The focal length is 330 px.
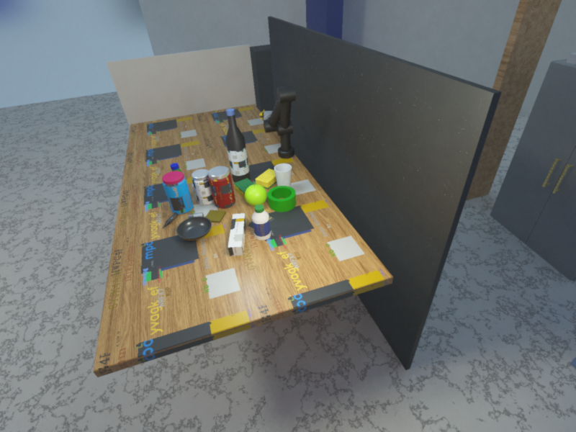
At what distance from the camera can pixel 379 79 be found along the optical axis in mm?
1014

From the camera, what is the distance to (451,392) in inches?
48.68

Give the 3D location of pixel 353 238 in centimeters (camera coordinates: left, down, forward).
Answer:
(-21.2, 7.4, 106.1)

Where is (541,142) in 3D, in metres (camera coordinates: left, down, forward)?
(-1.267, -0.366, 1.633)

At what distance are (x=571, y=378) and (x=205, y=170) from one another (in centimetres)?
160.7

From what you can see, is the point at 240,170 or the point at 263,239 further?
the point at 240,170

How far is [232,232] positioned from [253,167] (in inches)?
19.80

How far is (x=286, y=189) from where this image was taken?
123.9 cm

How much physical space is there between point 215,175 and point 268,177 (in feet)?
0.840

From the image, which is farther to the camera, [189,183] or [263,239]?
[189,183]

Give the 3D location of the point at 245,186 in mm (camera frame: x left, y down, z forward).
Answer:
(170, -118, 1291)

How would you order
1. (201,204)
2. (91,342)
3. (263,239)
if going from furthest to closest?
(91,342) > (201,204) > (263,239)

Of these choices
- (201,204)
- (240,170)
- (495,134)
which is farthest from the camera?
(495,134)

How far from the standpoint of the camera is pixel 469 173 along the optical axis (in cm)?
76.6

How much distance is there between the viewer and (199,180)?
1.191 meters

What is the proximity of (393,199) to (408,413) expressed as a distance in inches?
30.91

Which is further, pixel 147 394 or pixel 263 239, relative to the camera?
pixel 147 394

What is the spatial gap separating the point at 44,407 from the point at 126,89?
1610mm

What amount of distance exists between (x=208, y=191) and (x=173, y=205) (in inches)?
5.36

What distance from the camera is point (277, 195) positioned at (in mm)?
1258

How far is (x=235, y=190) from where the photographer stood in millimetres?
1336

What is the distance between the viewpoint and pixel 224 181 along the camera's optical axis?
116.4 centimetres

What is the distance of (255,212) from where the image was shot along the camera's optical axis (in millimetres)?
1031
